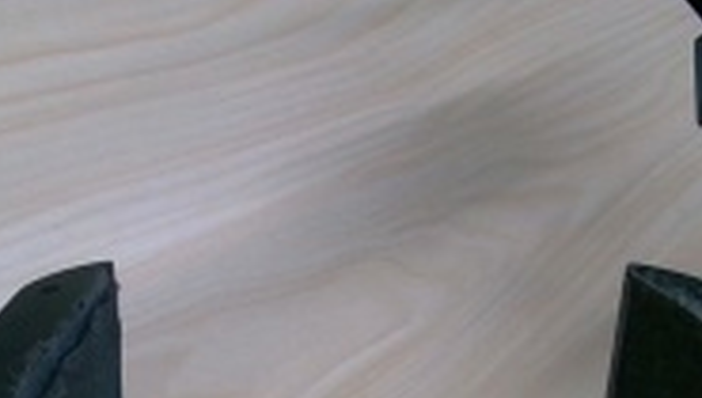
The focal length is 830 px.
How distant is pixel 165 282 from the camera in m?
0.25

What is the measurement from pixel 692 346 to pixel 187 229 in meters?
0.21

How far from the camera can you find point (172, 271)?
0.833 feet

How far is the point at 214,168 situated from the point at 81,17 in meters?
0.07

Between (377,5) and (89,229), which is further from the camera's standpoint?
(377,5)

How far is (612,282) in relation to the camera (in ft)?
1.17

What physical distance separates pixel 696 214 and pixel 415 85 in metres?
0.16

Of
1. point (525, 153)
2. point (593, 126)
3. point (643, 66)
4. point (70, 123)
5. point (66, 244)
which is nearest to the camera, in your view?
point (66, 244)

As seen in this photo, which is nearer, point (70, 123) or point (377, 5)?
point (70, 123)

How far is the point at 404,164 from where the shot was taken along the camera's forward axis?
0.33 meters

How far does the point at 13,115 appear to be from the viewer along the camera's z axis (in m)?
0.26

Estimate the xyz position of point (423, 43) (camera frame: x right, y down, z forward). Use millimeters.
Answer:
(31, -68, 376)

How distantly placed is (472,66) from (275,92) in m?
0.11

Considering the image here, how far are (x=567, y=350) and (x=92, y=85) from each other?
0.659 ft

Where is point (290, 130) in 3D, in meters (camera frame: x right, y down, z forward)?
(-0.023, -0.025, 0.309)

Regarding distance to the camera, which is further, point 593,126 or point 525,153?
point 593,126

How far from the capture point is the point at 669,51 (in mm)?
484

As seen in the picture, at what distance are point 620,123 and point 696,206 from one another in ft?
0.18

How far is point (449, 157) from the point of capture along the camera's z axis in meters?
0.34

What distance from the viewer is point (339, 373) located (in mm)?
264

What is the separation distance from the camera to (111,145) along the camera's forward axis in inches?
10.52

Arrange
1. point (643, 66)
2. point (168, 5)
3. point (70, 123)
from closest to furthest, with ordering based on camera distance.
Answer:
1. point (70, 123)
2. point (168, 5)
3. point (643, 66)

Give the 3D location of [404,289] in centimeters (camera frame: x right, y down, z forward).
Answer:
(1.8, 3.3, 29.7)
